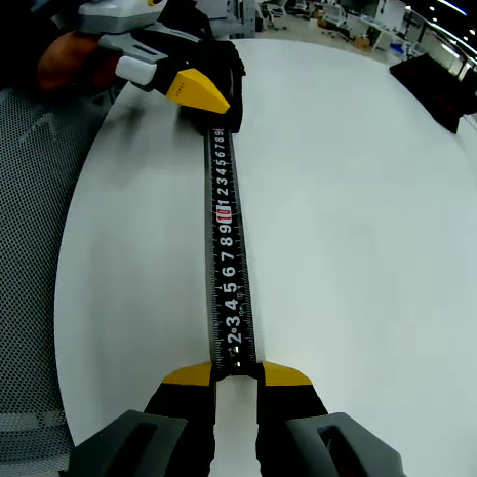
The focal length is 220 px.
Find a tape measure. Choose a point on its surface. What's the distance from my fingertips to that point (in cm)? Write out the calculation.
Where the fingertips would meet: pixel (244, 352), depth: about 12.5 cm
Tape measure: pixel (233, 338), depth: about 11.1 cm
Ahead = object depth - fingertip depth = 11.1 - 12.5 = -1.4 cm
Right of the fingertips: about -0.6 cm
Down from the fingertips: about -1.6 cm
Total distance = sqrt(ahead^2 + right^2 + down^2) = sqrt((-1.4)^2 + (-0.6)^2 + (-1.6)^2) = 2.2 cm
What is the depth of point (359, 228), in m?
0.152
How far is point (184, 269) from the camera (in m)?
0.147
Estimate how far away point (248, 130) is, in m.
0.189
